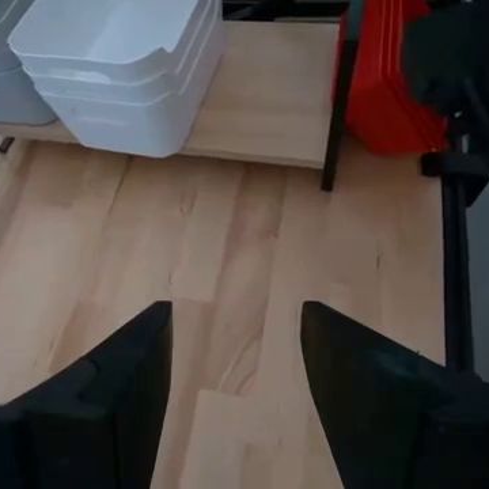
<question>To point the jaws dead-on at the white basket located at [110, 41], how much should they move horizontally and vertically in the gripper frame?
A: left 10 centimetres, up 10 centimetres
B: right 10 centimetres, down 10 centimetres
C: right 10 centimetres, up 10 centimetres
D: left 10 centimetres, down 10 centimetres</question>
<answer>A: left 10 centimetres, up 10 centimetres</answer>
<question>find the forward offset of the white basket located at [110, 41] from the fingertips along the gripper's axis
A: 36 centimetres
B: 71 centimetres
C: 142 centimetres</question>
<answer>A: 36 centimetres</answer>
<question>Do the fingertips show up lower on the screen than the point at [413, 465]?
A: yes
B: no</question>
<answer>B: no</answer>
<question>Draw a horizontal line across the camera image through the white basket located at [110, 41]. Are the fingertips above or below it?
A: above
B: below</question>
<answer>B: below</answer>
